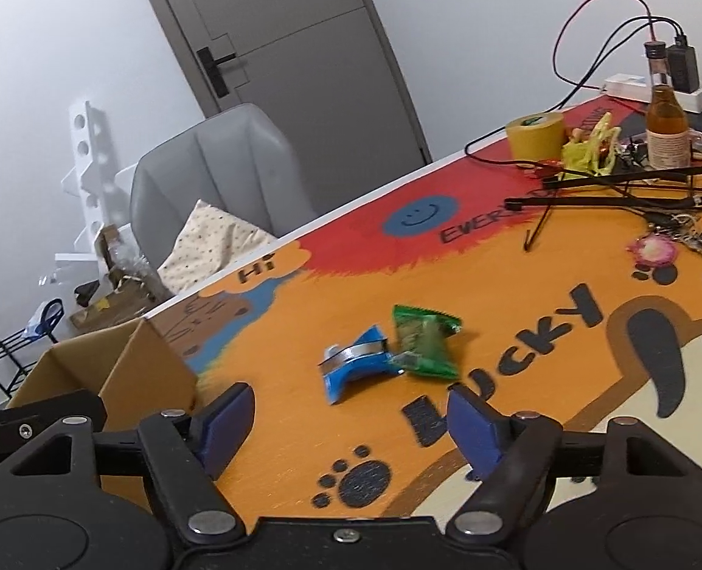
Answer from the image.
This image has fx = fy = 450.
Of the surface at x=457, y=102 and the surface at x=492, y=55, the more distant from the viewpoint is the surface at x=457, y=102.
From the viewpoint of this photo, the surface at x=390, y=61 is 194.7 centimeters away.
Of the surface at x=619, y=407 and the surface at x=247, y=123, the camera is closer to the surface at x=619, y=407.
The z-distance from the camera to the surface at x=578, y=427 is 24.4 centimeters.
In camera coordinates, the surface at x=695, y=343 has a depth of 24.6 centimeters.
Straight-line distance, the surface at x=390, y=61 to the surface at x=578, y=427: 204.6 centimeters.
